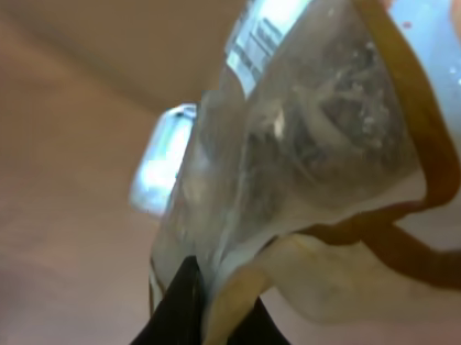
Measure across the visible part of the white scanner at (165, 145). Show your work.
Actual size: about 14.3 cm
Edge pixels: (144, 211), (179, 106)
Size in pixels = sqrt((179 - 144)^2 + (211 - 106)^2) = 111 px
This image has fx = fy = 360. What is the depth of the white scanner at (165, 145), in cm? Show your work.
Depth = focal length * actual size / size in pixels = 360 * 14.3 / 111 = 46.4 cm
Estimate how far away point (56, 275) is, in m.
0.393
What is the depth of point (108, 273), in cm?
40.8
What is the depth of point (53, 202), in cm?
44.1
